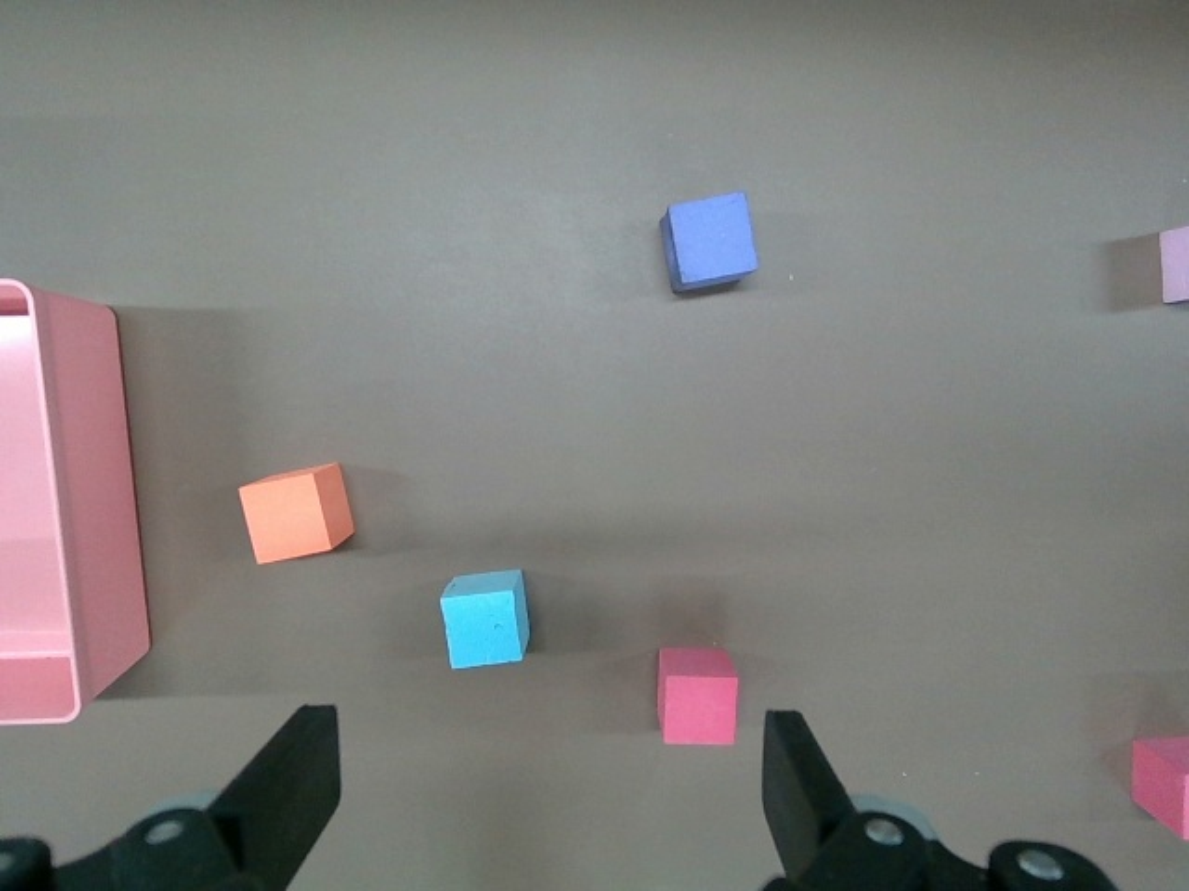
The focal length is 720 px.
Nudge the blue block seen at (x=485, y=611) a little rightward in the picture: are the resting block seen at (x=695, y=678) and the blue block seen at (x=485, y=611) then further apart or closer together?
Closer together

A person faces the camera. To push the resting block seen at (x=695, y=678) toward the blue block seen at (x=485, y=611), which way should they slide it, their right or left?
Right

